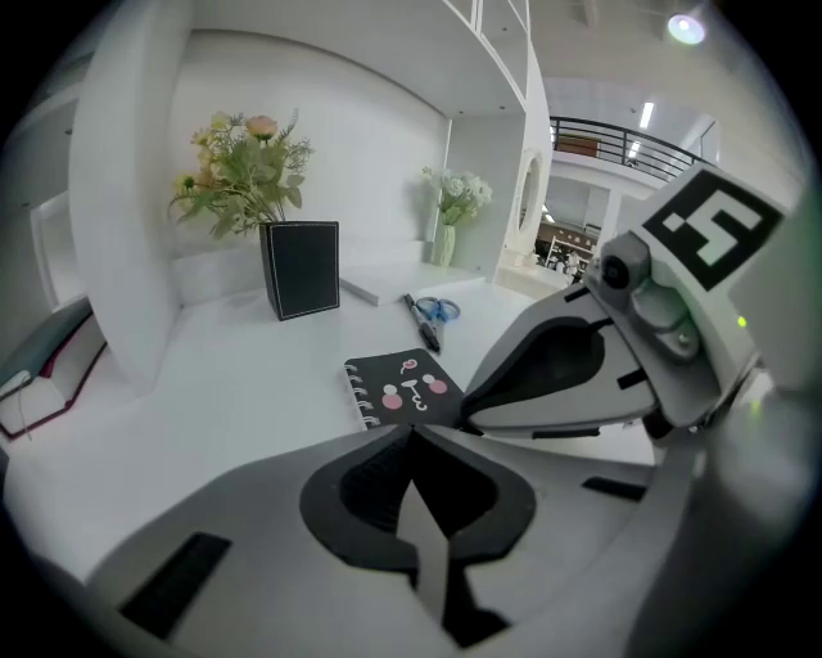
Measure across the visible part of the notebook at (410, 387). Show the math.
Physical size ~ 8.5 cm
Edge pixels: (351, 388), (458, 387)
Size in the image = sqrt((458 - 351)**2 + (388 - 387)**2) = 107 px
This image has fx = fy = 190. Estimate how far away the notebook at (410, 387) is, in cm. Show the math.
Depth = focal length * physical size / size in the image = 190 * 8.5 / 107 = 15.1 cm
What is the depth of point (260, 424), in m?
0.106
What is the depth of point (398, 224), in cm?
51.2
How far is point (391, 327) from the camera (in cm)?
24.5
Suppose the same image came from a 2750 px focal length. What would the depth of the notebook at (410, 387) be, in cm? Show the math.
Depth = focal length * physical size / size in the image = 2750 * 8.5 / 107 = 218.5 cm
